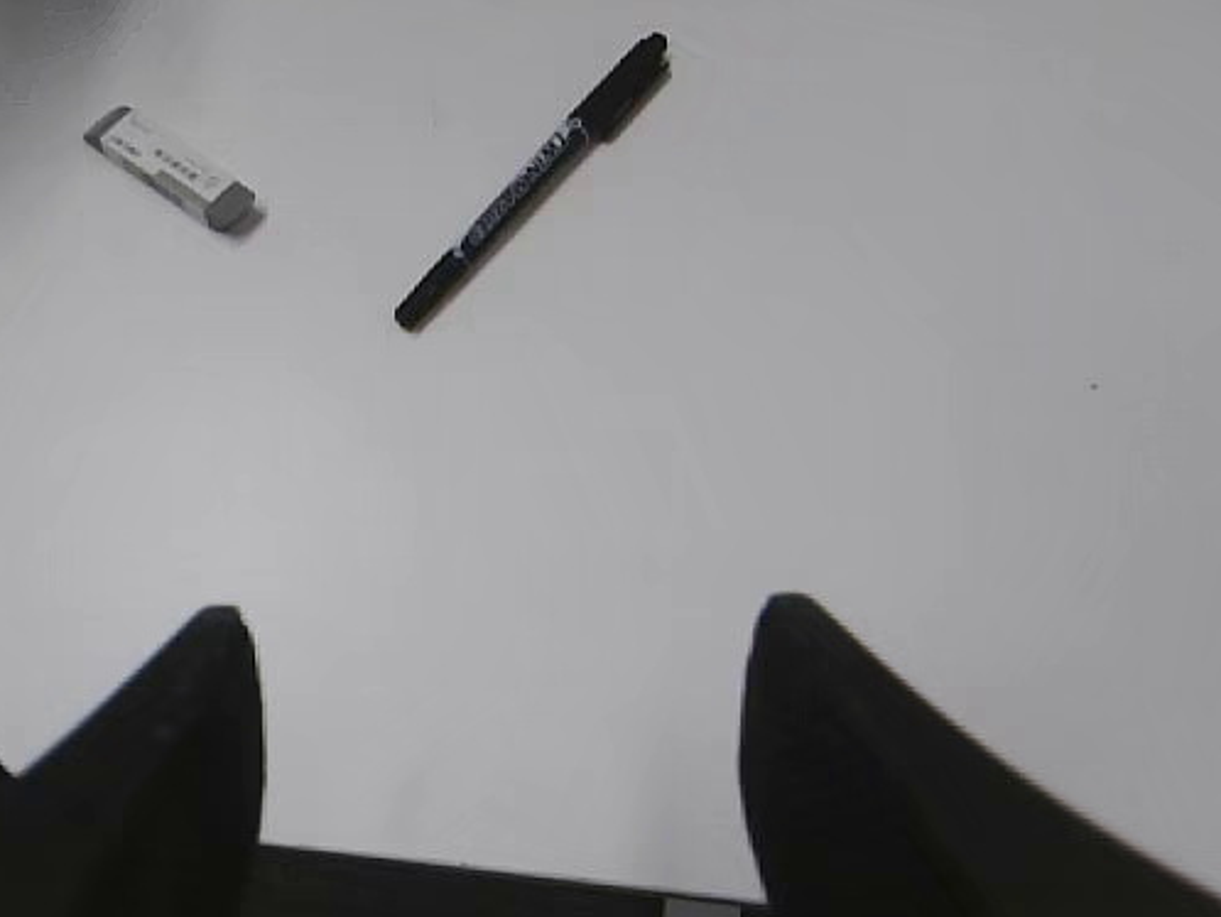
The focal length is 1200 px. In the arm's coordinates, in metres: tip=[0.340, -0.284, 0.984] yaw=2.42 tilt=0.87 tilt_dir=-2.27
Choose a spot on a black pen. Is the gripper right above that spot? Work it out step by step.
Black pen: at (599, 116)
Where the gripper would land: (511, 891)
Error right in the picture ≈ 0.031 m
Error up in the picture ≈ 0.235 m
Picture right, in the arm's axes = (cos(yaw), sin(yaw)) = (cos(2.42), sin(2.42)) = (-0.751, 0.661)
Picture up, in the arm's axes = (-sin(yaw), cos(yaw)) = (-0.661, -0.751)
Move = error right × picture right + error up × picture up = 0.031 × (-0.751, 0.661) + 0.235 × (-0.661, -0.751) = (-0.179, -0.156) m
New position = tip + move = (0.340, -0.284) + (-0.179, -0.156) = (0.161, -0.440) m
Distance to move = √((-0.179)² + (-0.156)²) = 0.237 m
Lined up (within 0.02 m)? 0.237 ≥ 0.02, so no
